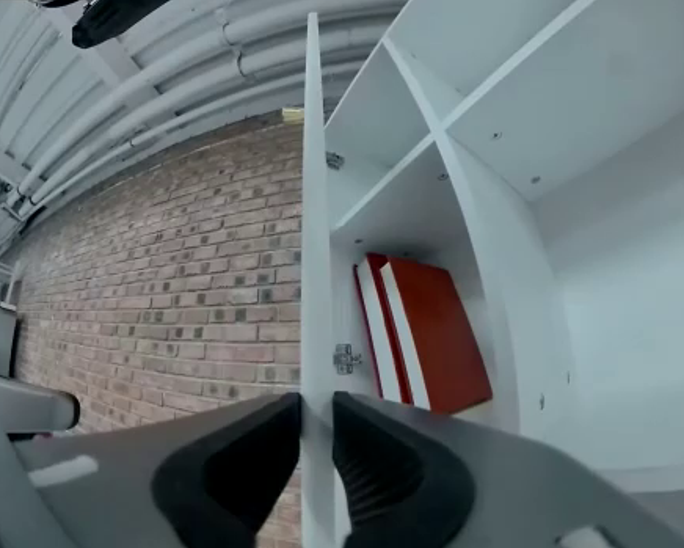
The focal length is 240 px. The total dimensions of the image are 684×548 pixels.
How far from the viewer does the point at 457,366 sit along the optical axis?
1.116 feet

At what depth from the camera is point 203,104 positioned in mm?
959

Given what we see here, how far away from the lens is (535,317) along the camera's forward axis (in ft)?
0.64

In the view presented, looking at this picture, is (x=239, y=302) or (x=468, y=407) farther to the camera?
(x=239, y=302)

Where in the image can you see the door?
[319,267]

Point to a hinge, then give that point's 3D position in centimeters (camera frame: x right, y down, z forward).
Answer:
(345, 358), at (0.8, 14.4, 38.9)

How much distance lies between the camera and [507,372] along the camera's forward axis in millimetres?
148

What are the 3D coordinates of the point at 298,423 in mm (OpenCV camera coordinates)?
(-19, 71, 101)

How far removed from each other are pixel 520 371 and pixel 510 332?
3.1cm

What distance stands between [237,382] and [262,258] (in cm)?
39.7

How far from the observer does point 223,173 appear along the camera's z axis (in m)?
0.93

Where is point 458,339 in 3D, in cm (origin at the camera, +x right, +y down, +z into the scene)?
(19.8, 11.0, 37.6)

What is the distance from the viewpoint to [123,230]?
3.087 feet

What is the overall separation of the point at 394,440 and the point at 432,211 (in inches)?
13.72

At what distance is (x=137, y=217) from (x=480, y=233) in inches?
55.83

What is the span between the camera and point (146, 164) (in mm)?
1122

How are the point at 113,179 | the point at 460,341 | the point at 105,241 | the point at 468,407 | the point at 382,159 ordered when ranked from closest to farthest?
the point at 468,407, the point at 460,341, the point at 382,159, the point at 105,241, the point at 113,179

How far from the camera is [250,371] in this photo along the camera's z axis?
626mm
